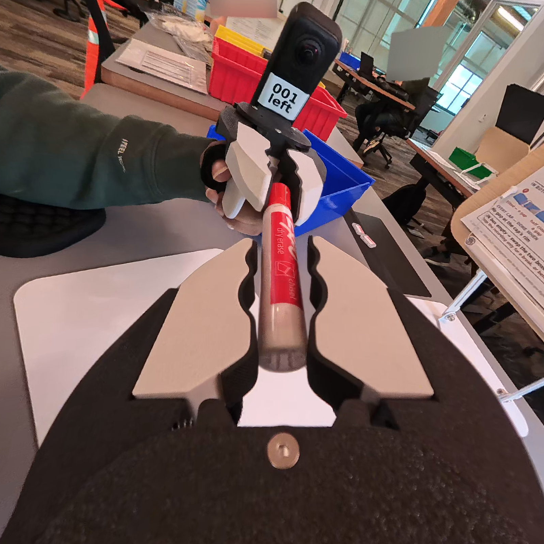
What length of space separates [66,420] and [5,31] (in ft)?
11.955

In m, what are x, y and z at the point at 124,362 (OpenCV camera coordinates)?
(-0.037, 0.022, 0.073)

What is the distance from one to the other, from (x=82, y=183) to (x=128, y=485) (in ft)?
1.111

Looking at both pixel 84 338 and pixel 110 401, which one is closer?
pixel 110 401

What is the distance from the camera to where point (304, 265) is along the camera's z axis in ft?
1.485

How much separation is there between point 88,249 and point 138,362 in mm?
311

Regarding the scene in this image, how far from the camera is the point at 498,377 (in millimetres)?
449

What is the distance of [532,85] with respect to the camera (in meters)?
3.772

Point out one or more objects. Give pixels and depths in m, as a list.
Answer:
- whiteboard [98, 303]: 0.286 m

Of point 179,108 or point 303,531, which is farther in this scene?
point 179,108

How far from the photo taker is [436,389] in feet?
0.209

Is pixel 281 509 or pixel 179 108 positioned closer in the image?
pixel 281 509

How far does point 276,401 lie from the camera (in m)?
0.288

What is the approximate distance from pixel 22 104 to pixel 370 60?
3.840 metres

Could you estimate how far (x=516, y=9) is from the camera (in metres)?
3.878

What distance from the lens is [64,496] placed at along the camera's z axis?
5.1 centimetres

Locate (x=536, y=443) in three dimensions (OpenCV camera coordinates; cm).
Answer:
(37.8, 24.1, 38.7)

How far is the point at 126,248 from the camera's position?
13.53 inches
